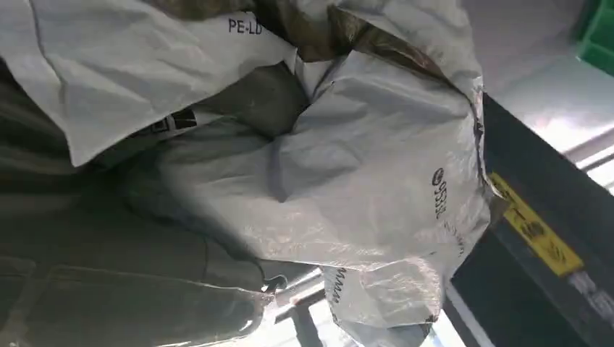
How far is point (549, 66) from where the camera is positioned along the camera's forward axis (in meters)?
0.382

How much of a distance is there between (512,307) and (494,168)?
111 mm

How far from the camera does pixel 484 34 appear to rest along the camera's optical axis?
0.963 ft

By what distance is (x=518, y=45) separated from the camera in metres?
0.326

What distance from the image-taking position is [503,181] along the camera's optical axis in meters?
0.254

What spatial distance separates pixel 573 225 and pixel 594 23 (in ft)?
0.900

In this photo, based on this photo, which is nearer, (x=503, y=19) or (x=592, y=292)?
(x=592, y=292)

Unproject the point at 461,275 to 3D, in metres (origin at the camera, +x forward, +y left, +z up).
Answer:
(0.227, -0.113, -0.073)

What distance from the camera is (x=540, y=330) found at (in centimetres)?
19.7

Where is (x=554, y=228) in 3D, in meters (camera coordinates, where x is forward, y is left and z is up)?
(0.225, -0.180, -0.038)

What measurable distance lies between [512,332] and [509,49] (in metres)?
0.278

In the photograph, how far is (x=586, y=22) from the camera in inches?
13.49

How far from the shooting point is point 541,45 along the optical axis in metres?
0.341

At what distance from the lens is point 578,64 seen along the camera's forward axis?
0.407 metres

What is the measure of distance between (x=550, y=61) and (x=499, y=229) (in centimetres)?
27.2

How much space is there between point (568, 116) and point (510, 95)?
22.9 cm

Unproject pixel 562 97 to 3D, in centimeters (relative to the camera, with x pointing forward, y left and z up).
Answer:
(46.5, -38.2, 11.8)

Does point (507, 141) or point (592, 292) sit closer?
point (592, 292)

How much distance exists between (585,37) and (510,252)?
0.316 meters

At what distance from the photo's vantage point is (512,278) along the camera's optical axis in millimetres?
216
